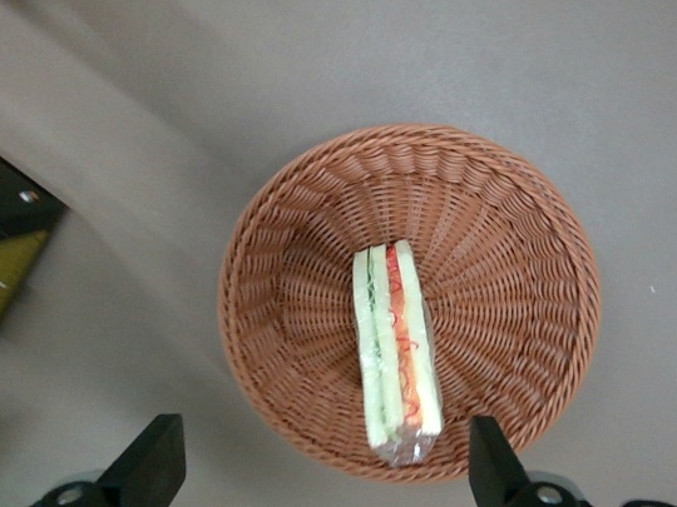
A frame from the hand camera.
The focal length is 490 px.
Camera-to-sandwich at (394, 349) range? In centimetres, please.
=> 33.9 cm
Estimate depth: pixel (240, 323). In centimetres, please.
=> 39.7 cm
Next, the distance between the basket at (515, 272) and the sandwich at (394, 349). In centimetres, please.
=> 13.1 cm
